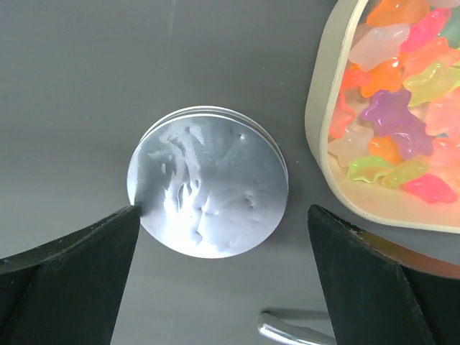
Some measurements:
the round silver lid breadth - 8.2cm
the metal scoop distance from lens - 18.8cm
